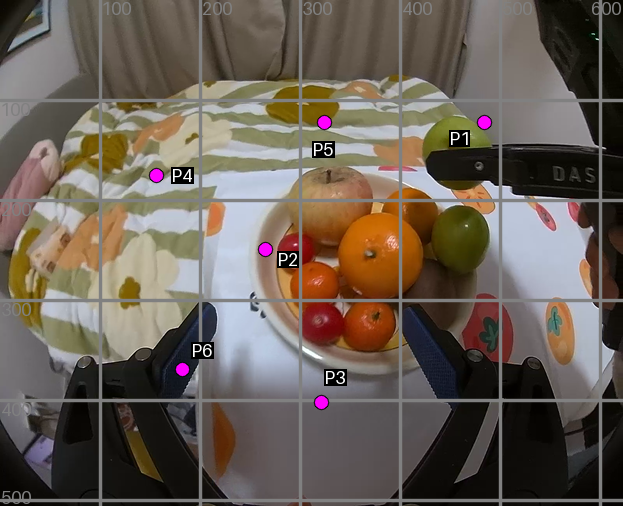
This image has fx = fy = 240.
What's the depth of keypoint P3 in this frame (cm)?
Roughly 14.6 centimetres.
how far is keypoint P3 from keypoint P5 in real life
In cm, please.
Roughly 76.4 centimetres.
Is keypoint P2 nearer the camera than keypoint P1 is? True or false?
True.
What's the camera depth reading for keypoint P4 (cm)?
Roughly 58.6 centimetres.
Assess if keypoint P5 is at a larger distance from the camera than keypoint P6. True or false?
True.
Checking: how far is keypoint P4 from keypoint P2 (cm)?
Roughly 60.0 centimetres.
